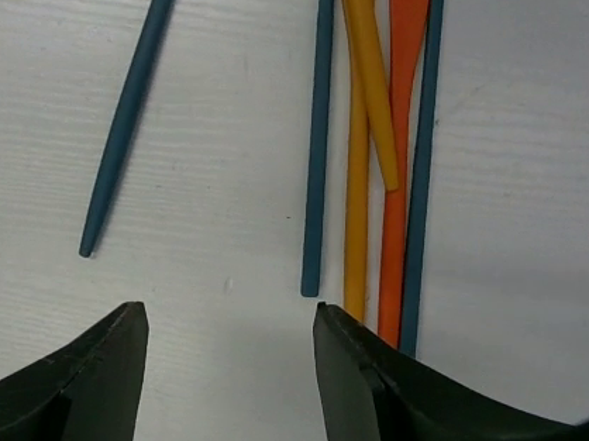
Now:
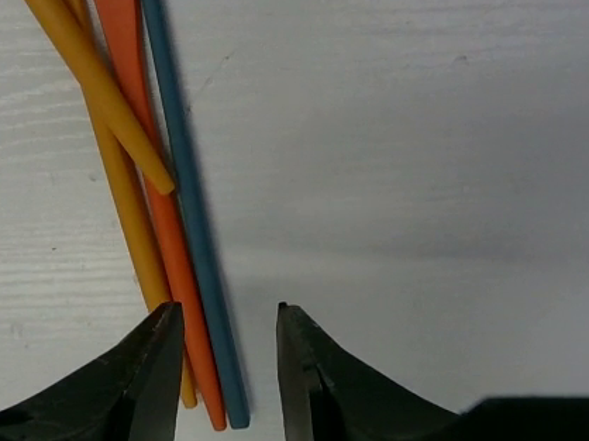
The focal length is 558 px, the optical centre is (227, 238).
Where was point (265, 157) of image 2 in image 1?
[488, 174]
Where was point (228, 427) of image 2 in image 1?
hidden
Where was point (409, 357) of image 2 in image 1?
[567, 375]
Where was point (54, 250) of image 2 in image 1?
[286, 218]
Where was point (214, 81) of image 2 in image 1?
[464, 106]
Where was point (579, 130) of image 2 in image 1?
out of view
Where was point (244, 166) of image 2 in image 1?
[469, 179]
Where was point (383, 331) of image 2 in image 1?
[550, 346]
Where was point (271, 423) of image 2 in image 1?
hidden
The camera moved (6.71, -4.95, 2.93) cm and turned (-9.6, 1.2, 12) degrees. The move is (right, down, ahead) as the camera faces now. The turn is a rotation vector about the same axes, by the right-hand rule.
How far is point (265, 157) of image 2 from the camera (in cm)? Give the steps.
Match in image 1: (488, 174)
Lens distortion: small
With the camera's turn undone = (488, 174) rotated by (9.6, -1.2, -12) degrees = (455, 24)
Shift in x = 455 - 265 = 190 px
Pixels from centre = 455 - 227 = 228 px
Depth = (focal length × move right - pixels from centre × move ahead) / shift = (558 × 6.71 - 228 × 2.93) / 190 = (3744.18 - 668.04) / 190 = 3076.14 / 190 = 16.2 cm
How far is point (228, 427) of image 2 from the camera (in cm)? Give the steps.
Match in image 1: hidden, so can't triangulate
Estimated depth ≈ 19.7 cm
